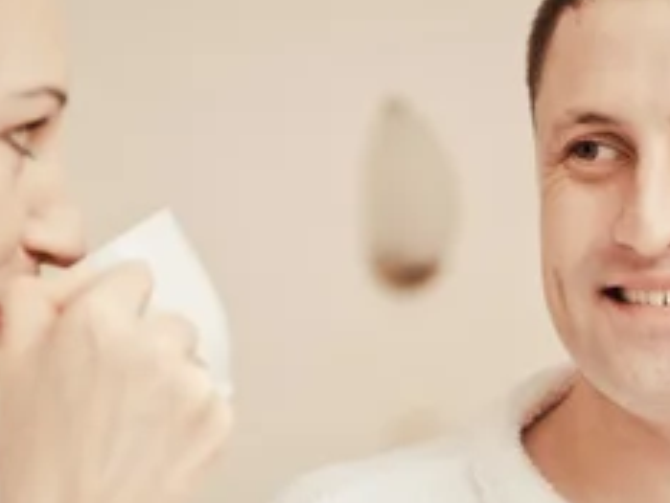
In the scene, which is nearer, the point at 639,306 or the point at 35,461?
the point at 35,461

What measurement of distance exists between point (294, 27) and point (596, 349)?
0.94 ft

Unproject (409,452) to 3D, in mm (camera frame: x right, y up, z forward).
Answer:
(51, -137, 1089)

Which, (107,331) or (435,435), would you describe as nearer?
(107,331)

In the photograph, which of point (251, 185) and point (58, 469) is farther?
point (251, 185)

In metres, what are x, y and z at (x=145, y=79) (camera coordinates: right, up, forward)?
(-0.12, 0.11, 1.02)

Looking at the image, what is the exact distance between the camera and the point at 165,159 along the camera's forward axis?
3.35 feet

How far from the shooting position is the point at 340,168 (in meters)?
1.06

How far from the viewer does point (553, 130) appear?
3.44ft

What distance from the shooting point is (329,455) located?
3.52 feet

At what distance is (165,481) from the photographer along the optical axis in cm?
86

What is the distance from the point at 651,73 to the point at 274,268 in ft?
0.89

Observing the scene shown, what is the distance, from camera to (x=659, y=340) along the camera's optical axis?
102cm

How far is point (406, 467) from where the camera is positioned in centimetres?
108

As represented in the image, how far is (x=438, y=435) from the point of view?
43.4 inches

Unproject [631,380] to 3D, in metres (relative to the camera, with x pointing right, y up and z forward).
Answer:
(0.19, -0.08, 1.03)

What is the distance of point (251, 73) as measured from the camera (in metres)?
1.04

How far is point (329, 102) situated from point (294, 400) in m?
0.20

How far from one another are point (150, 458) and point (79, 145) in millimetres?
227

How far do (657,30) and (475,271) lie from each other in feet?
0.66

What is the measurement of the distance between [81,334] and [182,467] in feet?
0.29
